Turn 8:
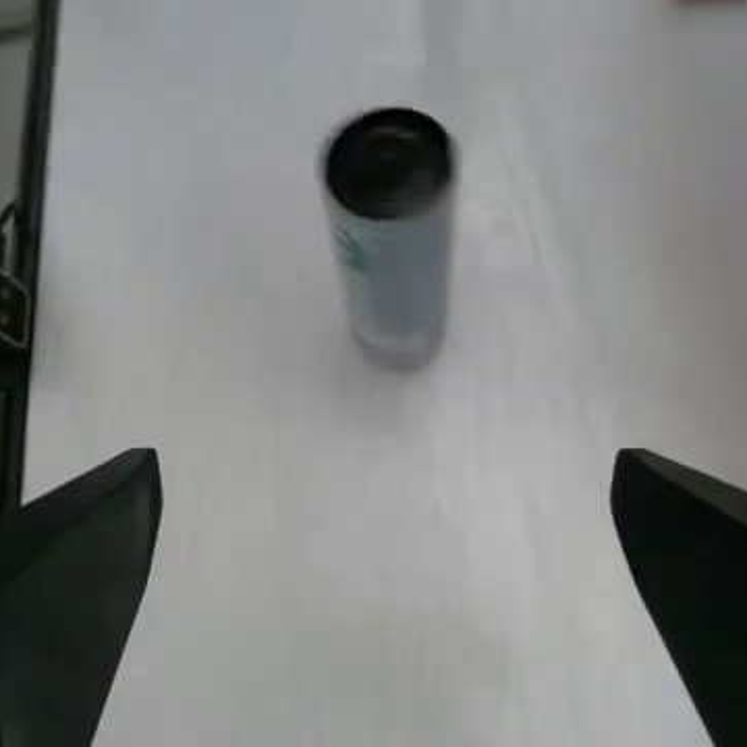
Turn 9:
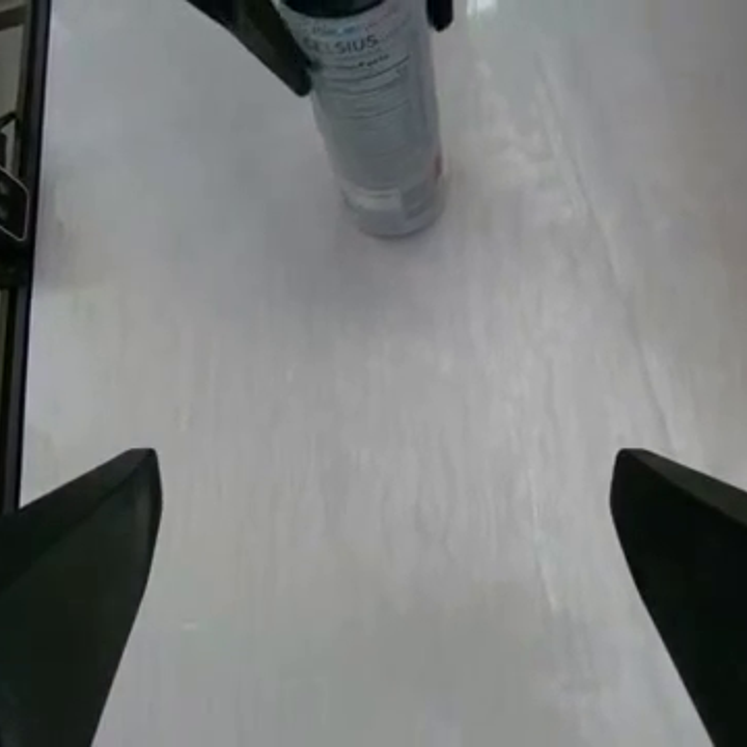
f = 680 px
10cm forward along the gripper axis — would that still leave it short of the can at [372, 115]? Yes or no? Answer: Yes
